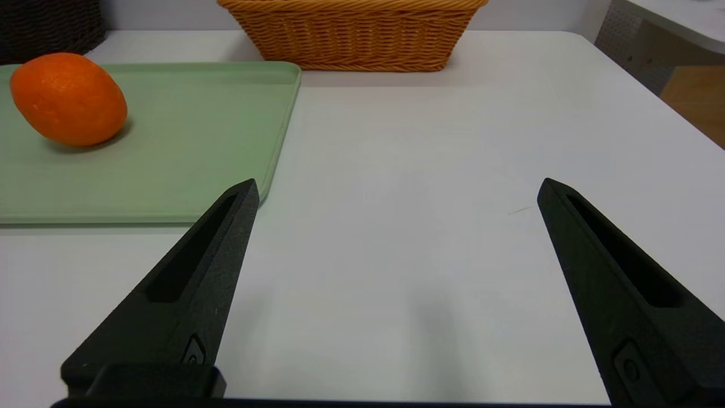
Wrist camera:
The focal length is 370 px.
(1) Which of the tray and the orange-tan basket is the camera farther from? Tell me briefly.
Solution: Farther: the orange-tan basket
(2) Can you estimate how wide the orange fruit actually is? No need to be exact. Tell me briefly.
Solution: About 71 mm.
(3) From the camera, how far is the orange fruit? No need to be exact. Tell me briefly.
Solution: Somewhere near 289 mm.
